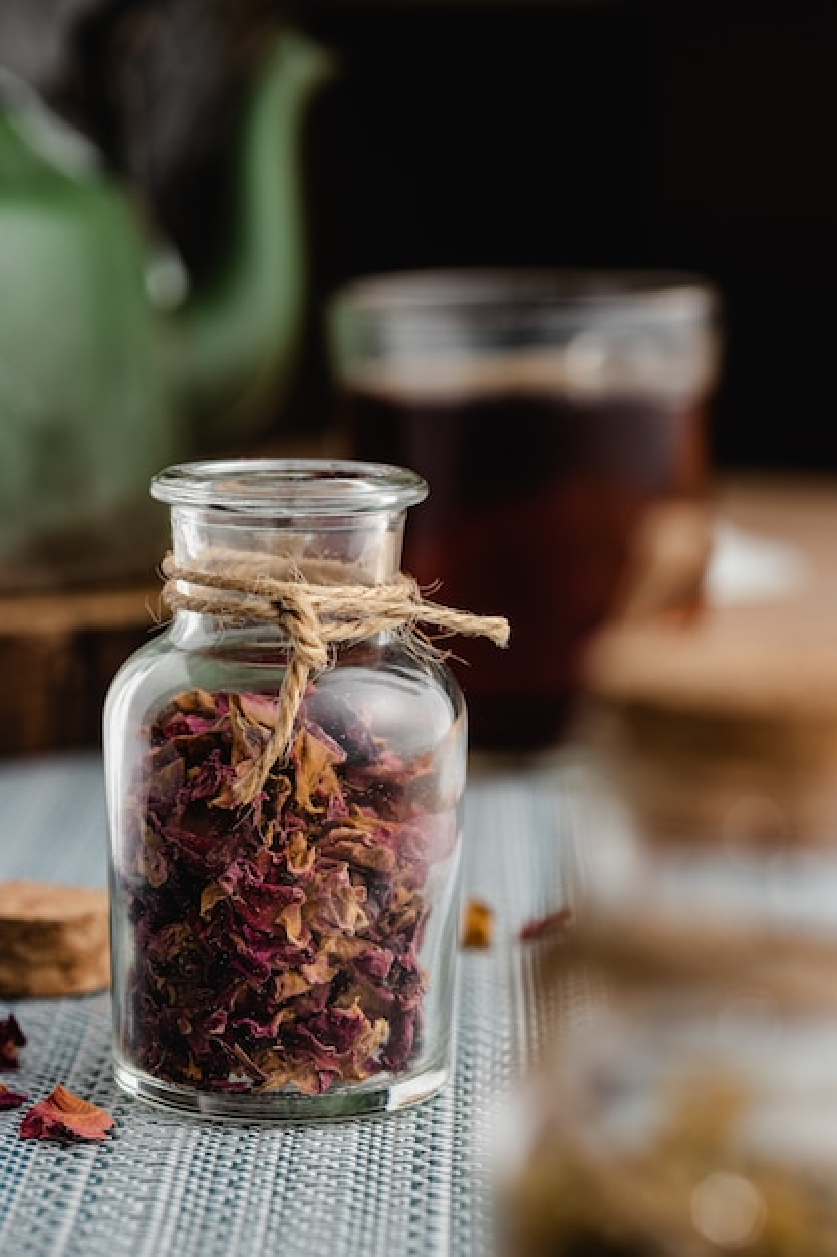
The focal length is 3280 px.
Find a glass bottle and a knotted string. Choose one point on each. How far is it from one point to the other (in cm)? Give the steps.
Glass bottle: at (298, 828), depth ≈ 50.2 cm
Knotted string: at (312, 627), depth ≈ 50.7 cm
Difference across the image ≈ 3.1 cm
Depth difference = 50.7 - 50.2 = 0.5 cm
Straight-line distance = √(difference across the image² + depth difference²) = √(3.1² + 0.5²) = 3.1 cm
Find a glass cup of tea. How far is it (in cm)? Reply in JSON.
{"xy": [528, 450], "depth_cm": 70.9}
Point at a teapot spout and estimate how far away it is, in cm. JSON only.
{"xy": [255, 264], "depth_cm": 83.7}
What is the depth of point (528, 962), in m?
0.59
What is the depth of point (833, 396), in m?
1.11
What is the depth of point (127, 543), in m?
0.79
